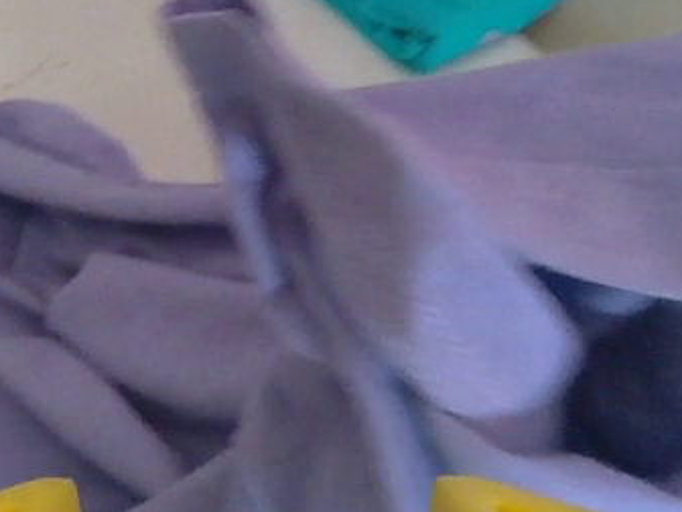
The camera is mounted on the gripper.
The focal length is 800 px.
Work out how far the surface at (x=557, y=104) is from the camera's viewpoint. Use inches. 5.1 in.
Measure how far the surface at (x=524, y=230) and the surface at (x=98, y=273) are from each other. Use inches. 9.9 in.
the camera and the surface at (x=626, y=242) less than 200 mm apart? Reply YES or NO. YES.
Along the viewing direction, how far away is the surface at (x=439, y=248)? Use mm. 116 mm.
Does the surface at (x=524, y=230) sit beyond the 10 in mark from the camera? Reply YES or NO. NO.
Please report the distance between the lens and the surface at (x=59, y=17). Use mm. 507 mm.
